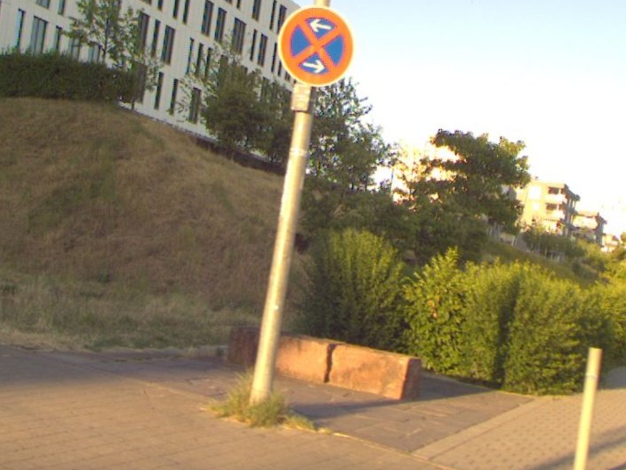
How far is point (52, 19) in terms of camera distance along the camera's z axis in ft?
180

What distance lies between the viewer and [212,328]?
12699 millimetres

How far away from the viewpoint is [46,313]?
10322 millimetres

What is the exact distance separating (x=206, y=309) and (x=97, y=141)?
13.1 meters

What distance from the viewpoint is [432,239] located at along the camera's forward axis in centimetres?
2986

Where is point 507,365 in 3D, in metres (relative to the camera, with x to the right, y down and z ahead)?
(2.34, 1.51, 10.72)

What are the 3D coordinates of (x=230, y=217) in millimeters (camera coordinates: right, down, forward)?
(-2068, -410, 21894)

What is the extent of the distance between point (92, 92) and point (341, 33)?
25.0 metres

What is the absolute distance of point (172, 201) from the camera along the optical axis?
73.8ft

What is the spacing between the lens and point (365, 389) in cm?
905

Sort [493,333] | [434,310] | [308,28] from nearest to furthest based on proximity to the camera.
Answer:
[308,28]
[493,333]
[434,310]

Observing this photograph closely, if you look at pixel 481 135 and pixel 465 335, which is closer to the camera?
pixel 465 335

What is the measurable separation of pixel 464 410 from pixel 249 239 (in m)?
12.4

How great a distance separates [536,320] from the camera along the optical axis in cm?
1092

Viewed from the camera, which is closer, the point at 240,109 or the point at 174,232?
the point at 174,232

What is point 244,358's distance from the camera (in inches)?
380

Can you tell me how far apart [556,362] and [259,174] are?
72.7ft

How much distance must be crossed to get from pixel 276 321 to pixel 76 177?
1069cm

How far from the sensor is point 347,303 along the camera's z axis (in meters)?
11.6

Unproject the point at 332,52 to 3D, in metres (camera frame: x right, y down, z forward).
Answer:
(0.14, -1.35, 6.77)

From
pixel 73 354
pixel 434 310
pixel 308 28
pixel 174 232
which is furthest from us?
pixel 174 232

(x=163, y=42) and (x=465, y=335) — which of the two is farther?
(x=163, y=42)

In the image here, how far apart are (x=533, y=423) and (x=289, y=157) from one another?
2830cm
